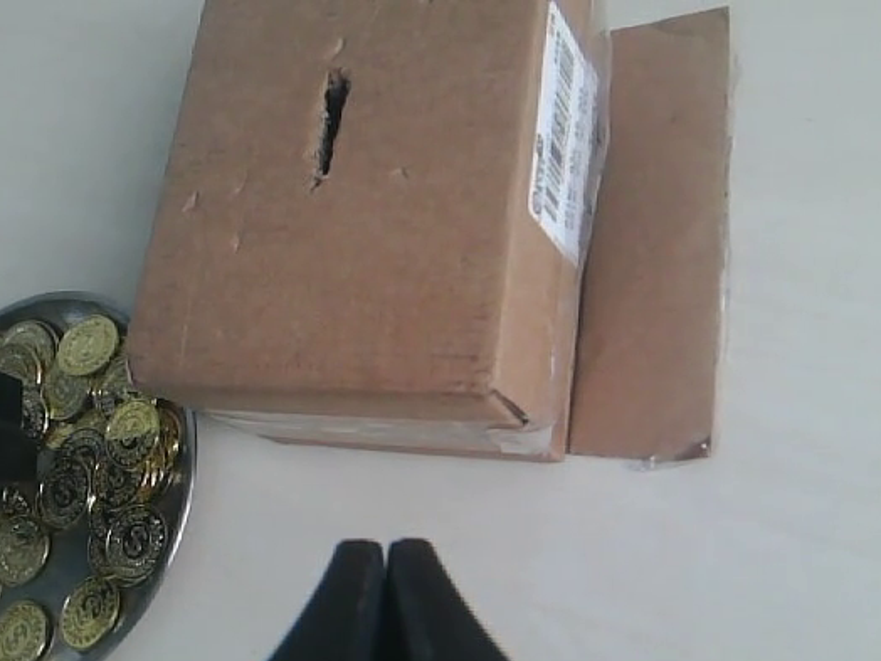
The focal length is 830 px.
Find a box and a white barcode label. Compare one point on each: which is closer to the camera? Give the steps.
Box: pixel (358, 281), depth ≈ 25.1 cm
White barcode label: pixel (569, 76), depth ≈ 28.2 cm
Depths: 25.1 < 28.2
Closer to the camera: box
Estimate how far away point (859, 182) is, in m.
0.31
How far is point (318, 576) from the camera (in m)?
0.34
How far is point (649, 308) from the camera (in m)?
0.32
